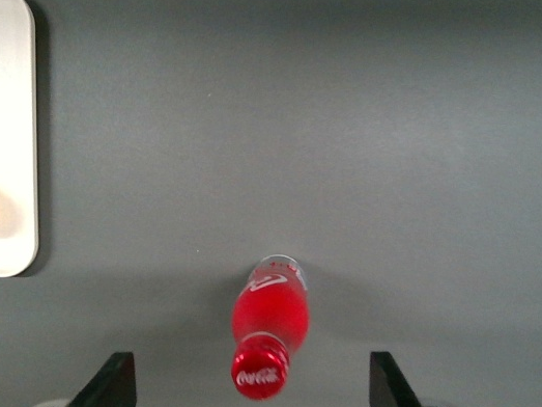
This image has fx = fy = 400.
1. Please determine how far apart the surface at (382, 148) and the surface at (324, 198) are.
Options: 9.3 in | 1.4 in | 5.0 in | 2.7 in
2.7 in
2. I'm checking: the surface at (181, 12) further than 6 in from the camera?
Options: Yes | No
Yes
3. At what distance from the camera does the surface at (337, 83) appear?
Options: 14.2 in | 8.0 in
14.2 in
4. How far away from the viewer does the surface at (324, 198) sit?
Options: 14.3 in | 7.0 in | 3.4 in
14.3 in
